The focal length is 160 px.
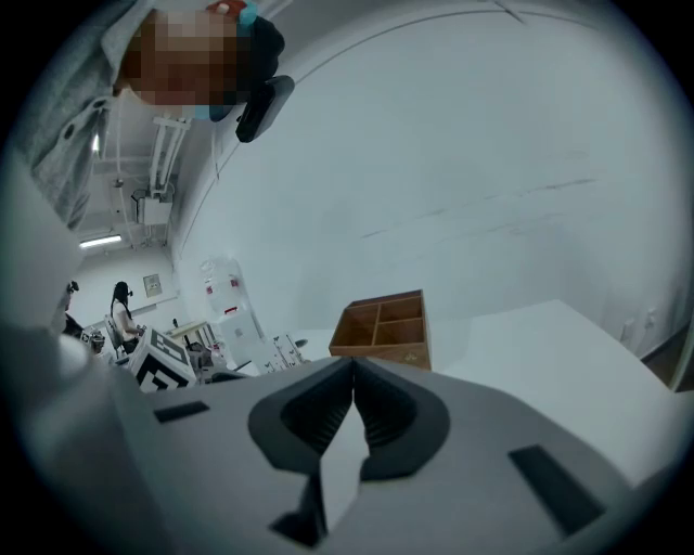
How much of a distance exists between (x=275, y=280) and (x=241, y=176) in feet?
2.831

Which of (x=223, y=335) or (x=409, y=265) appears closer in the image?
(x=409, y=265)

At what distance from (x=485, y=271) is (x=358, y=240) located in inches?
19.73

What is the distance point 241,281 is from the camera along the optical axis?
1.233 m

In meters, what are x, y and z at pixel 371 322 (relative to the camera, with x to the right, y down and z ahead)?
(0.053, 0.112, 0.382)

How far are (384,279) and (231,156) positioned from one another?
1602mm

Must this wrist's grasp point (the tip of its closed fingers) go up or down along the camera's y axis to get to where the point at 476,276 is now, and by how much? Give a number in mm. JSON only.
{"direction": "up", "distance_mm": 49}

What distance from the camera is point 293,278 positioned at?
916 millimetres

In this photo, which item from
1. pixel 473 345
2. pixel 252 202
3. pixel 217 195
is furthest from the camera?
pixel 217 195

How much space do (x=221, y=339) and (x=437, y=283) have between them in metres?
1.503

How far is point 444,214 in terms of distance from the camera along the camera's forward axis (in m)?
0.509

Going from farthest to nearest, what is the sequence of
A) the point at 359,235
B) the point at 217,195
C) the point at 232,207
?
the point at 217,195, the point at 232,207, the point at 359,235

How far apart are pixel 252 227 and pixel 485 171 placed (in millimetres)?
1298

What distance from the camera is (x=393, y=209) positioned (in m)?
0.590

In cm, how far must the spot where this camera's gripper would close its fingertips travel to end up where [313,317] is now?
84.0

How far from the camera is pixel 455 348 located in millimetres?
301

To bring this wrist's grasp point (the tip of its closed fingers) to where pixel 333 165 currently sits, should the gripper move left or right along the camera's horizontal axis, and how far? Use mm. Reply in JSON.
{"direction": "left", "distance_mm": 65}

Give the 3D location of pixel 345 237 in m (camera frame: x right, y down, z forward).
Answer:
(-0.017, -0.167, 0.708)

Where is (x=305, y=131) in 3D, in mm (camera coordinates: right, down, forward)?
(-233, -764, 687)

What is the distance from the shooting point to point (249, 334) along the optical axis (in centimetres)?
119.2

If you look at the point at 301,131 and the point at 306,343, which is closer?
the point at 306,343

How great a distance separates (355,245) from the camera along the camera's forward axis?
0.694m

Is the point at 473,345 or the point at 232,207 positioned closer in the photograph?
the point at 473,345

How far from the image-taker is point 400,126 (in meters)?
0.496

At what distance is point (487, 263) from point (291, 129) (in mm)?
1165

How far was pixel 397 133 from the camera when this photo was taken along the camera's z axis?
1.674ft

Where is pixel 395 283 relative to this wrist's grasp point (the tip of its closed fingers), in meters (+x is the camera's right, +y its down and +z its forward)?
(0.192, -0.022, 0.539)
